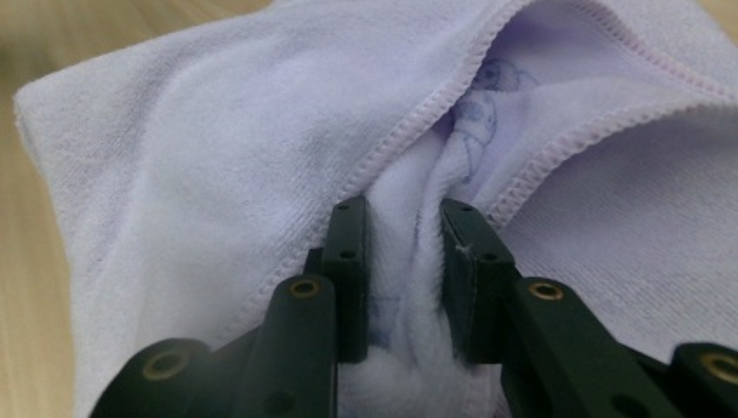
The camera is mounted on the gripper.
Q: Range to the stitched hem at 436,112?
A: 0.13 m.
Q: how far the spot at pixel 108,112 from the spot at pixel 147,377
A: 0.16 m.
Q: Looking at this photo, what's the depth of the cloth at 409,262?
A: 0.11 m.
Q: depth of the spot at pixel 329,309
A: 0.07 m.
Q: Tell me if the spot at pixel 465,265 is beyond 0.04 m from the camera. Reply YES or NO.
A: YES.
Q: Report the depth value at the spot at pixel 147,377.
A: 0.06 m.
